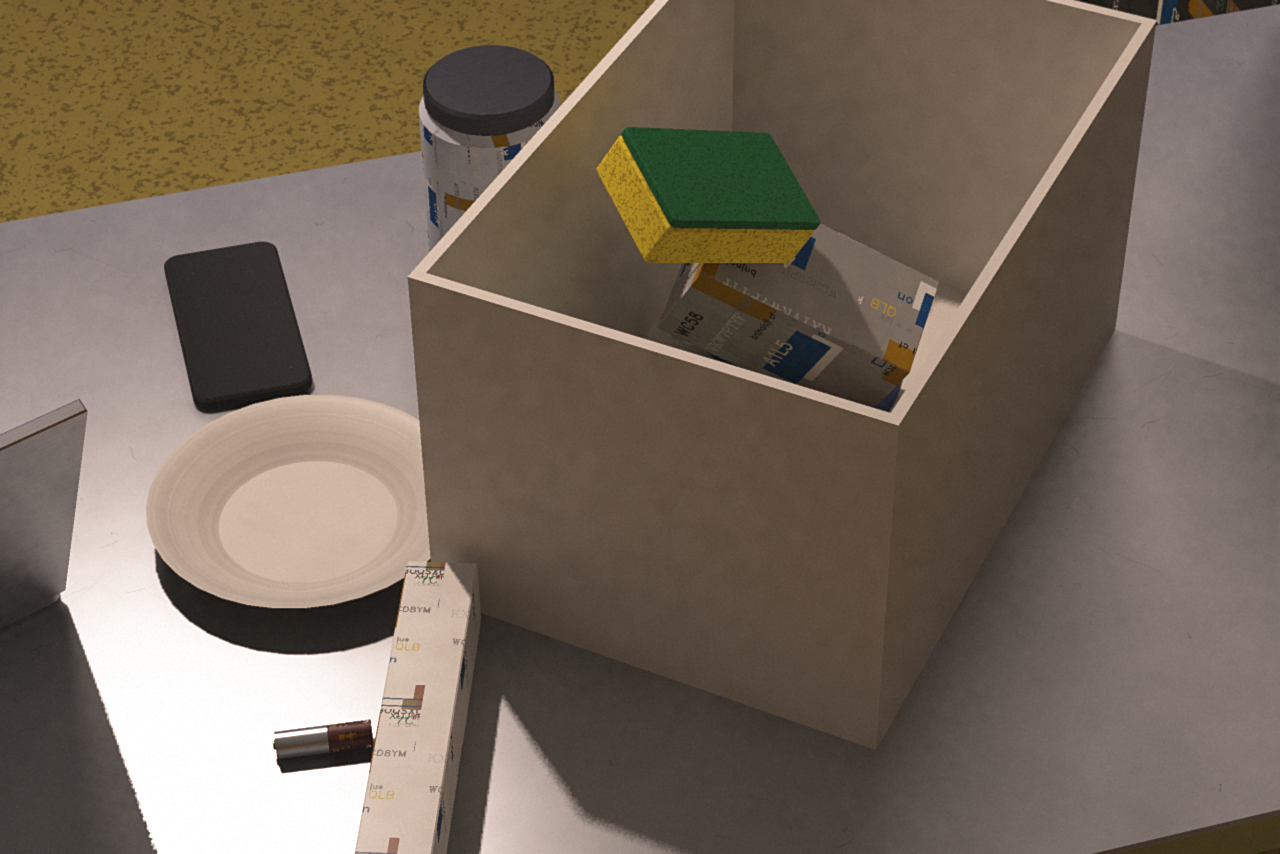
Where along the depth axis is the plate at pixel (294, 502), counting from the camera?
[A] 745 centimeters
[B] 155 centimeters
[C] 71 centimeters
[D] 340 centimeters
B
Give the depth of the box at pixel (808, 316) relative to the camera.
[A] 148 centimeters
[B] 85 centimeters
A
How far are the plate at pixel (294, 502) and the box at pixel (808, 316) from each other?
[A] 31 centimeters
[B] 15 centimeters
A
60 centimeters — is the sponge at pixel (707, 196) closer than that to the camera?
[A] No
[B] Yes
A
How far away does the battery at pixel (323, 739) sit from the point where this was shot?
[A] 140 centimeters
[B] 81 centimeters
A
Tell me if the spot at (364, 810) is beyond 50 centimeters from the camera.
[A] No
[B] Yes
B
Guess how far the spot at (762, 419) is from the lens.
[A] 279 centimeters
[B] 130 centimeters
B
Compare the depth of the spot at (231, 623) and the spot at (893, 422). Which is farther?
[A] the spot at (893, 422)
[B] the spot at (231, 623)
B
